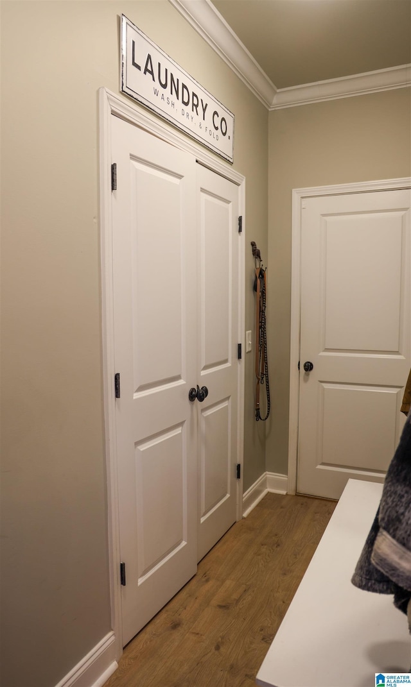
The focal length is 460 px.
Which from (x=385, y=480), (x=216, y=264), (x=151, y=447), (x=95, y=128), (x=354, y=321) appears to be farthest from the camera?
(x=354, y=321)

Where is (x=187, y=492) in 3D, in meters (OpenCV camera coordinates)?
(-0.09, 0.73, 2.28)

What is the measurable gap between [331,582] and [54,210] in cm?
129

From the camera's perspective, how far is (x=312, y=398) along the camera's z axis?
329cm

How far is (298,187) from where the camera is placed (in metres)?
3.21

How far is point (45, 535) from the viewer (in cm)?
143

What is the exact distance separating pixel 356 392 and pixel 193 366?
1415 millimetres

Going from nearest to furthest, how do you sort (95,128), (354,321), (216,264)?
(95,128)
(216,264)
(354,321)

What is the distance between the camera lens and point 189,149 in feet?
7.18

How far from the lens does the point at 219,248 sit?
257 cm

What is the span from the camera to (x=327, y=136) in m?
3.09

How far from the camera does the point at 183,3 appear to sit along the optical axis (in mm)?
2049

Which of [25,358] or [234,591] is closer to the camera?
[25,358]

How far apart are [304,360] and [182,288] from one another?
1449mm

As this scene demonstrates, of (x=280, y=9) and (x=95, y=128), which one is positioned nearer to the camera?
(x=95, y=128)

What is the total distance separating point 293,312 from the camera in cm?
327

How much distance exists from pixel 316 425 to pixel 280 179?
5.79 ft

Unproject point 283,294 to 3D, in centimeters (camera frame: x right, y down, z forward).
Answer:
(56, -35, 331)

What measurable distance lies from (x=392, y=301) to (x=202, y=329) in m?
1.37

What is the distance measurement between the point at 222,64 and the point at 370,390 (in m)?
2.19

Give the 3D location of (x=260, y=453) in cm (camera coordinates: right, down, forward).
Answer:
(40, 80, 335)

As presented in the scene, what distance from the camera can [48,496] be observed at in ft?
4.73

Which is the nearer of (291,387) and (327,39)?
(327,39)
